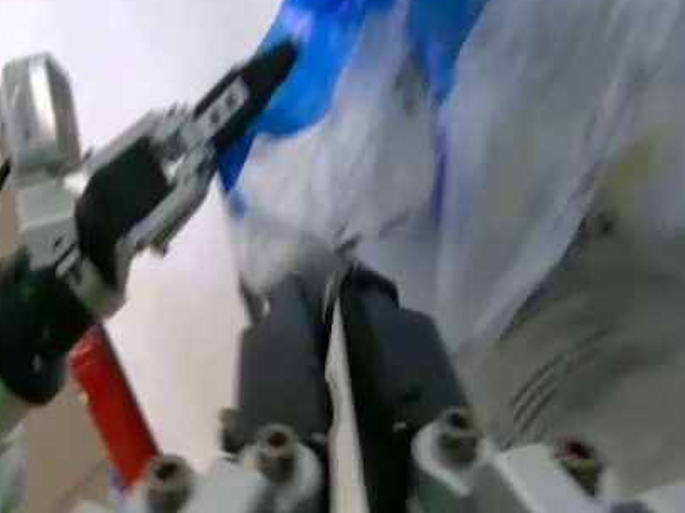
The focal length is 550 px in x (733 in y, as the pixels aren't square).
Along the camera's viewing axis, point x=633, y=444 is 15.1 inches out.
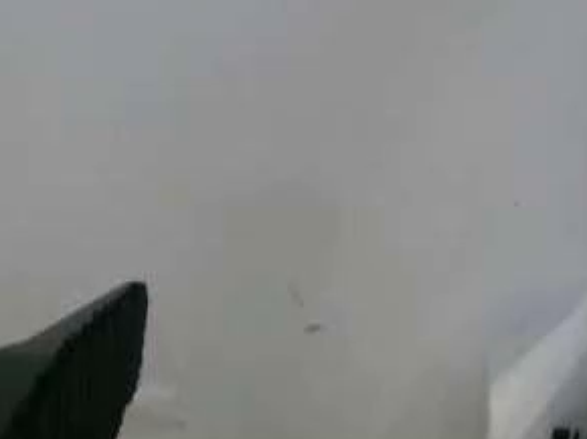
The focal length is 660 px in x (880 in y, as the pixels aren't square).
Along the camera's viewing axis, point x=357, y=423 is 17.8 inches out.
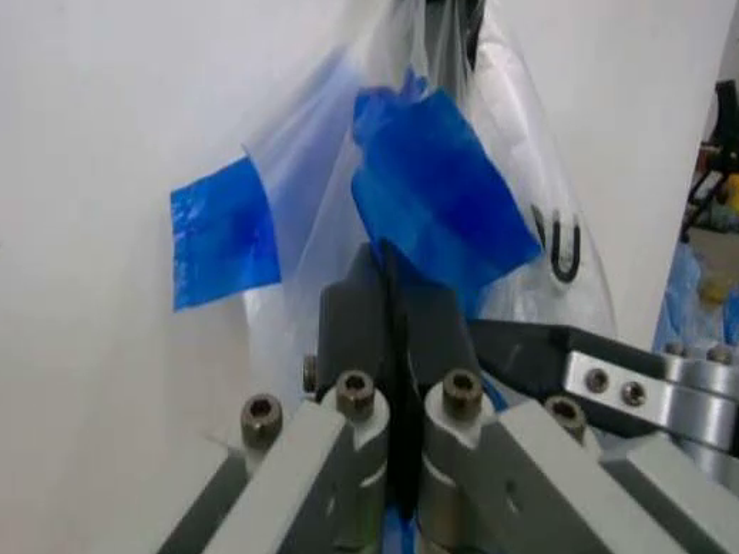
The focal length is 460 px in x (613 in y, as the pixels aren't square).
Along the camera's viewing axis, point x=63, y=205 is 8.6 inches out.
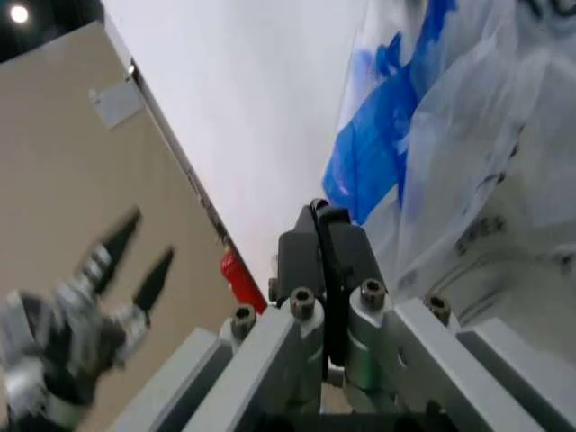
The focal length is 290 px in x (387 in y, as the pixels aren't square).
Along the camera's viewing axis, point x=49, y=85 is 76.3 inches out.
